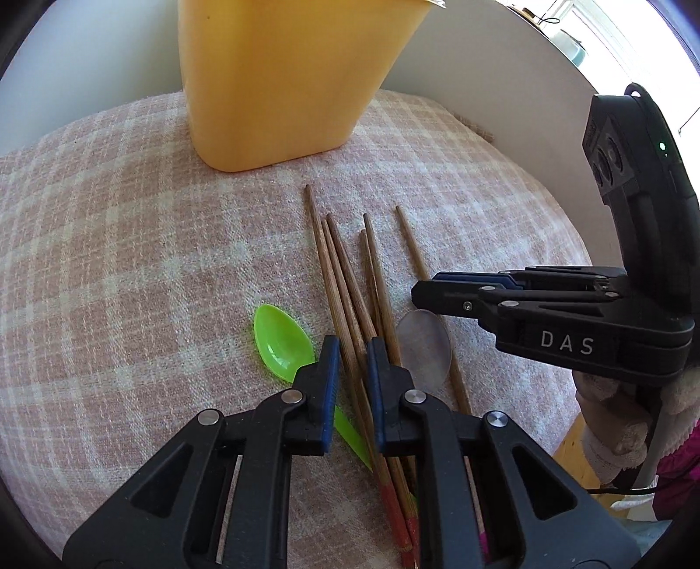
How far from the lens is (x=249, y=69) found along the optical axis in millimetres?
85

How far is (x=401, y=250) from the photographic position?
165 mm

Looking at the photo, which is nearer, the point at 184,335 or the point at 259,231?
the point at 184,335

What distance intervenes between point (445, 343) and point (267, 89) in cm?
16.4

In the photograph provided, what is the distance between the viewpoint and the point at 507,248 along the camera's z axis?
207mm

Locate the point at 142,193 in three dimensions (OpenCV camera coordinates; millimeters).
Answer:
(-125, -52, 120)

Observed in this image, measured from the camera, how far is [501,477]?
44 mm

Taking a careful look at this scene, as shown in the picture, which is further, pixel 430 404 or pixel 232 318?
pixel 232 318

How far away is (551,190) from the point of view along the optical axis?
0.342 m

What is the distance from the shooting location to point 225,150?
0.128 meters

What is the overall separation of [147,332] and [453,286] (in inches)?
5.96

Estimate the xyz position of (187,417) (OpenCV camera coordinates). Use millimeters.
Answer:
(-73, 61, 93)

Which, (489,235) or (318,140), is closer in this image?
(318,140)

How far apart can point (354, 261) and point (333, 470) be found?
0.364ft

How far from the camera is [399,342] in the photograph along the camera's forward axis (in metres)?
0.138

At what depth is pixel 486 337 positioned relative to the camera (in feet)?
0.538

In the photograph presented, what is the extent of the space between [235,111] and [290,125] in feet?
0.109

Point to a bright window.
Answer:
(647,47)
